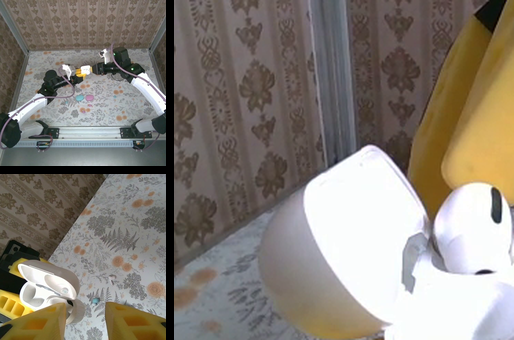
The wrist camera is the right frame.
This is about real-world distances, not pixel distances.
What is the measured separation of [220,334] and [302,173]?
1.228 ft

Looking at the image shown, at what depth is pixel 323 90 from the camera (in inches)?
34.97

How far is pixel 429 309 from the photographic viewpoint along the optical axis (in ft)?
0.25

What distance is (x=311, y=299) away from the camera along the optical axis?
65 millimetres

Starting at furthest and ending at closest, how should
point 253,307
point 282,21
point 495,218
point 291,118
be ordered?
1. point 291,118
2. point 282,21
3. point 253,307
4. point 495,218

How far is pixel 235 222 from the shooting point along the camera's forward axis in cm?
79.6

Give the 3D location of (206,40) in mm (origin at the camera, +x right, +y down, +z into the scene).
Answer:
(-163, -157, 696)

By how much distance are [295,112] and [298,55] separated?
8.6cm

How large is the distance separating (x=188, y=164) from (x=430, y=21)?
0.38 meters

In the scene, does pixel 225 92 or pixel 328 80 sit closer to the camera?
pixel 225 92

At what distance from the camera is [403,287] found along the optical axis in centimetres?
7.7

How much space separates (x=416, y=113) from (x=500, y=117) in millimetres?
746

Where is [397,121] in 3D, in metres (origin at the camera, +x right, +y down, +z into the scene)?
(0.088, -0.078, 0.869)

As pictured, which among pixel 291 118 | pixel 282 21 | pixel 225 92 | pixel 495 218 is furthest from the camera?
pixel 291 118

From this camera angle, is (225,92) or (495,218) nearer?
(495,218)

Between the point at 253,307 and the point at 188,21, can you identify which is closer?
the point at 253,307

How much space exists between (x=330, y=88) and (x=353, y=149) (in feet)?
0.37

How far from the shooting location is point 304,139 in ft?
2.90

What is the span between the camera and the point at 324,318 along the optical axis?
6.6 cm

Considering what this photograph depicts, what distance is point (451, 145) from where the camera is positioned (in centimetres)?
10.8

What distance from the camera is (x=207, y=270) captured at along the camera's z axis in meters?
0.67

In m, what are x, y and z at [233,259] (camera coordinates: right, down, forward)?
(-0.129, 0.108, 0.684)

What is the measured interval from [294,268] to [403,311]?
1.7 centimetres
